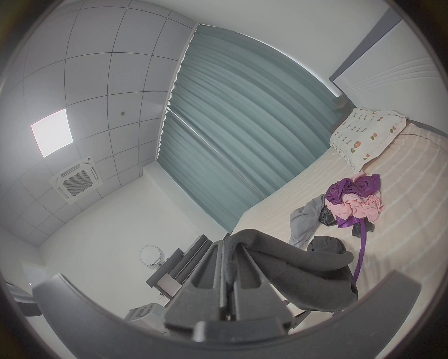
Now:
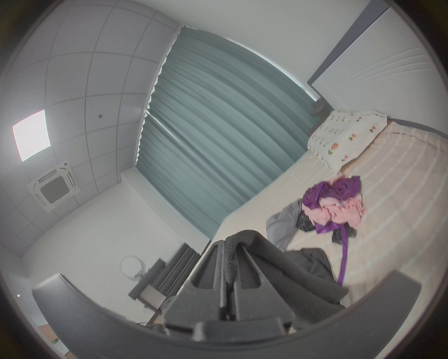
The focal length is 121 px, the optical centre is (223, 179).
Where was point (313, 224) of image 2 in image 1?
[335, 218]
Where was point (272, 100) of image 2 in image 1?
[294, 96]
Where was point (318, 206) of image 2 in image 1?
[341, 201]
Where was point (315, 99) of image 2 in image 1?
[337, 96]
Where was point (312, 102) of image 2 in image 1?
[334, 98]
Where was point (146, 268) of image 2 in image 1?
[164, 258]
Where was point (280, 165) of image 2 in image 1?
[302, 161]
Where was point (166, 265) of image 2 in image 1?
[184, 255]
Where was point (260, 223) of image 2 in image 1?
[282, 217]
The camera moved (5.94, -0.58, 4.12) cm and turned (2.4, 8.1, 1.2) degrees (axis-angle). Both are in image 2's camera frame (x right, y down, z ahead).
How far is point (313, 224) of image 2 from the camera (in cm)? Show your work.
Match in image 1: (335, 218)
Lens distortion: too large to triangulate
Depth by eye ≈ 42.7 cm
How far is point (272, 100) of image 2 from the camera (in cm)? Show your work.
Match in image 1: (294, 96)
Lens distortion: too large to triangulate
Depth by eye ≈ 123.5 cm
